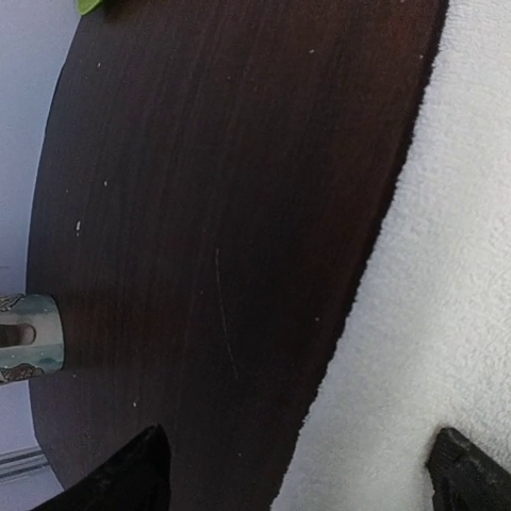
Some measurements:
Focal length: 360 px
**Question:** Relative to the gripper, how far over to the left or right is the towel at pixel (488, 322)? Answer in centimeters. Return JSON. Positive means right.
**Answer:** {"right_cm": 5.0}

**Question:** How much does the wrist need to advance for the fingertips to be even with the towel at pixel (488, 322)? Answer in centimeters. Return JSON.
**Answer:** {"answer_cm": 1.0}

